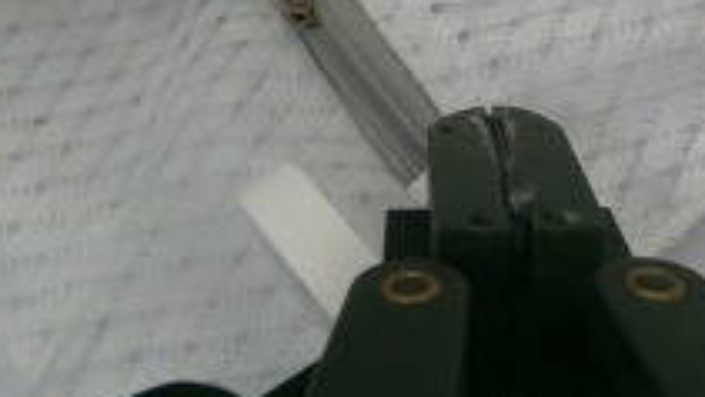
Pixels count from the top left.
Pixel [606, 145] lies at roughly 10.5 centimetres from the camera.
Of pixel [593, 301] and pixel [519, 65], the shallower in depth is pixel [593, 301].
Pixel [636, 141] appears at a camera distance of 10.4 centimetres.
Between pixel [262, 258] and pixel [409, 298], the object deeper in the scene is pixel [262, 258].
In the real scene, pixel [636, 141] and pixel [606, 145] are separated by 0.4 centimetres, point to point.
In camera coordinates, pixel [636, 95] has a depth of 10.7 centimetres.
